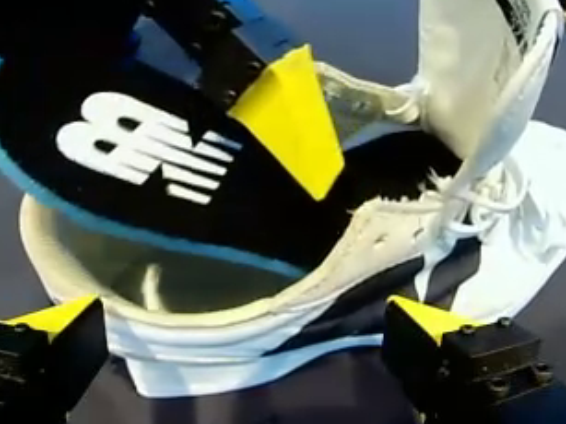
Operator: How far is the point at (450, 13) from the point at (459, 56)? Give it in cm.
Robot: 1.5 cm
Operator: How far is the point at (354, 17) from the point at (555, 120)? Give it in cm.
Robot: 22.6 cm
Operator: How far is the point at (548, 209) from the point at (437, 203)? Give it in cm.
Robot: 8.5 cm
